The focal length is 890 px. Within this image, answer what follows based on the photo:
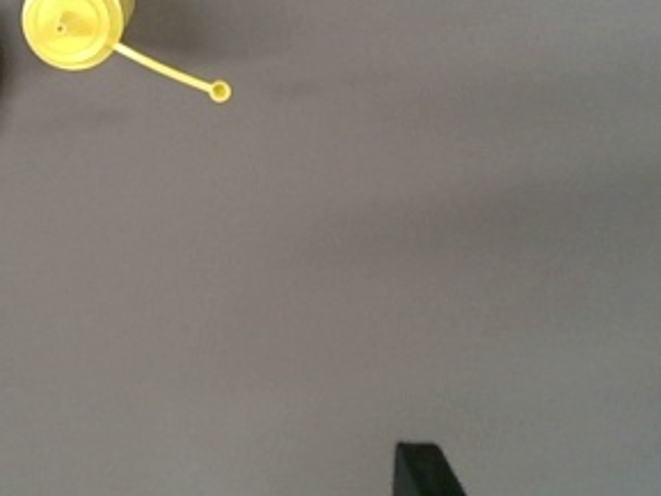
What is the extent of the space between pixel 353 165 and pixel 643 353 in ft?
0.839

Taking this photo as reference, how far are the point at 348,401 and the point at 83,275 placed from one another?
0.208 meters

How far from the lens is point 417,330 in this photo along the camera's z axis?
2.098ft

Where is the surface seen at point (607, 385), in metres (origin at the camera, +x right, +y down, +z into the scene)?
(0.194, 0.095, 0.680)

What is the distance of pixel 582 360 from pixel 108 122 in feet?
1.223

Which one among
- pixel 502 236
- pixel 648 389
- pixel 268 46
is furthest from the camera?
pixel 648 389

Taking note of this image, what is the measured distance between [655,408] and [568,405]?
6.5cm

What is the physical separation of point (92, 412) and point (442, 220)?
27.6 centimetres

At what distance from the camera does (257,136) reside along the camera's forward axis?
0.570 m

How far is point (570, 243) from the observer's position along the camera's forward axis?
0.635 meters

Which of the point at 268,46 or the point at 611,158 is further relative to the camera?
the point at 611,158

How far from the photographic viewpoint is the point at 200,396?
24.83 inches

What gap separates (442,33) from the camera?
56.7 cm

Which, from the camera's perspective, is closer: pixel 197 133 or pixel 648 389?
pixel 197 133

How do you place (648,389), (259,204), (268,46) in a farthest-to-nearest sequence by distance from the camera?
(648,389)
(259,204)
(268,46)

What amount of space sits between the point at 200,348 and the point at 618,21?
0.351 metres

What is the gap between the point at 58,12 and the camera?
38.3cm

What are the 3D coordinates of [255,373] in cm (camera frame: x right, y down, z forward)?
(-5.4, 8.7, 63.1)

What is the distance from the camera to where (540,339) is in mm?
658

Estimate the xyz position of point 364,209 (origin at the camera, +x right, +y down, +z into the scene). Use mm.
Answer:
(21, -27, 601)

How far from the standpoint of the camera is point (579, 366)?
67.1 centimetres

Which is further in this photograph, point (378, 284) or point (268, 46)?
point (378, 284)

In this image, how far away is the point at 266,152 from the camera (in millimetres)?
575
